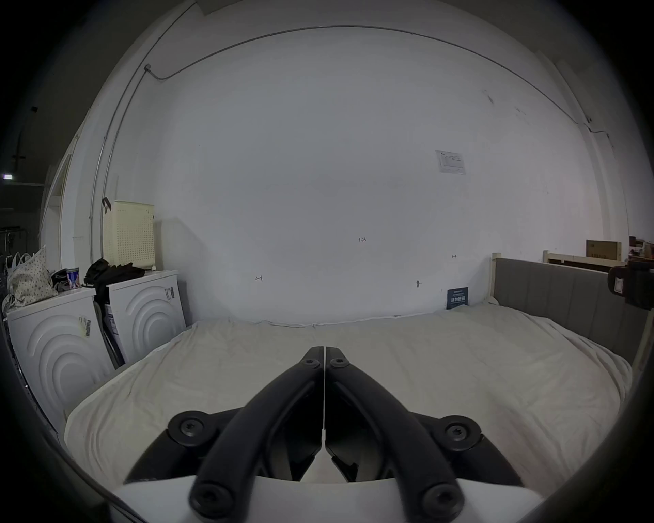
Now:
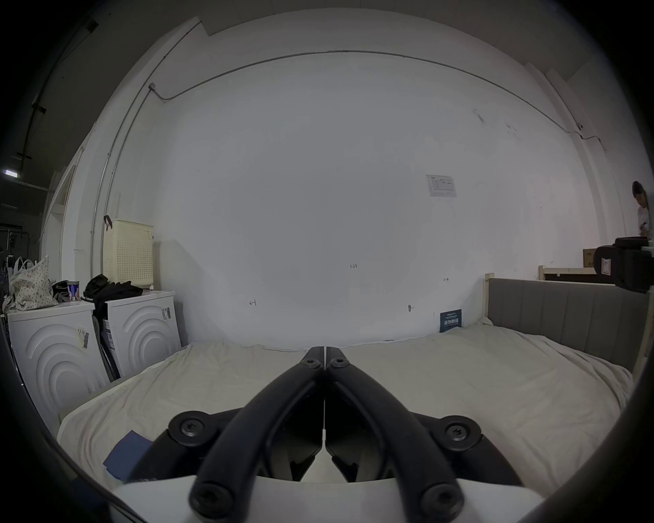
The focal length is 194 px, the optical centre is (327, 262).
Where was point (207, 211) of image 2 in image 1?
[209, 186]
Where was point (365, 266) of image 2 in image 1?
[374, 240]
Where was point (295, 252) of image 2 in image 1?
[303, 225]
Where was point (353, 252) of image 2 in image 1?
[362, 225]
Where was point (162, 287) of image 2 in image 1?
[164, 266]
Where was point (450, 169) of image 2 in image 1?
[460, 146]
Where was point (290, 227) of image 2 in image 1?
[297, 199]
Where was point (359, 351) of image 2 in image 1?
[367, 326]
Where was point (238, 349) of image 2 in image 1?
[244, 326]
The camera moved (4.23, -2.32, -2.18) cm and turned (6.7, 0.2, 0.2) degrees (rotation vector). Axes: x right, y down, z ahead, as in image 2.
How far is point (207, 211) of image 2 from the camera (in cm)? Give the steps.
Same point in image 1: (209, 186)
Lens distortion: too large to triangulate
Estimated depth ≈ 120.0 cm
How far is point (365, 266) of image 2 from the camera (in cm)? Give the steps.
Same point in image 1: (374, 240)
Lens distortion: small
With the camera's turn undone = (374, 240) rotated by (-6.7, -0.2, -0.2) degrees = (373, 263)
Disparity in x = 373 − 365 = 8 px, too small to triangulate
Estimated depth ≈ 114.0 cm
